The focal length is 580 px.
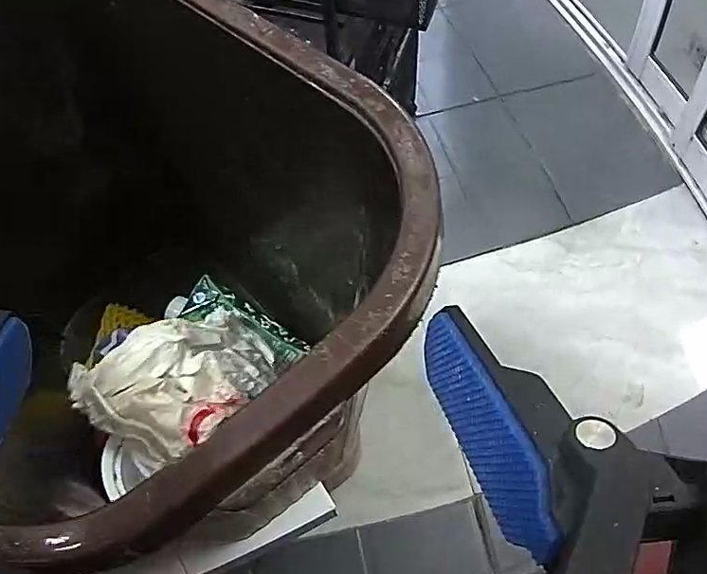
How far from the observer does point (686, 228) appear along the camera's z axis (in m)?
0.897

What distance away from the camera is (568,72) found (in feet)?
3.506

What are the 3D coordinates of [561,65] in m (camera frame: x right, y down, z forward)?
(0.442, -0.421, 1.078)

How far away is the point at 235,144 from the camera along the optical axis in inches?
11.57

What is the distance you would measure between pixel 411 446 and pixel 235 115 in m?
0.601

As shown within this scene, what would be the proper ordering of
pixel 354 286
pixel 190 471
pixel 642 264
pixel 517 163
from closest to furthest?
pixel 190 471 → pixel 354 286 → pixel 642 264 → pixel 517 163

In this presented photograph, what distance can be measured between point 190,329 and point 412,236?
225mm

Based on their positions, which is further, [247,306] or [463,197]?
[463,197]

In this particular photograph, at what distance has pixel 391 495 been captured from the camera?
29.14 inches

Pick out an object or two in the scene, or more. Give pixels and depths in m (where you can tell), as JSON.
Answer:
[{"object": "green wrapper", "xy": [246, 312]}, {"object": "crumpled white bag", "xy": [171, 378], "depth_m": 0.327}, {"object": "brown trash bin", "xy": [414, 198], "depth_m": 0.173}]

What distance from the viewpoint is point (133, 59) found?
0.306 meters

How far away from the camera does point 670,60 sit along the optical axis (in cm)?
93.1

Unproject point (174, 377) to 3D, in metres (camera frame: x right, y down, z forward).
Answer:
(-0.101, 0.055, 0.328)

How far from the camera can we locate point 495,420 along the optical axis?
3.65 inches

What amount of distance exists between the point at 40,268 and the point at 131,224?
84 millimetres

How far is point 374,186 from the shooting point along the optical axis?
0.206 m

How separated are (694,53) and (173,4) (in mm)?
985

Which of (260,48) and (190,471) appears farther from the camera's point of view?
(260,48)
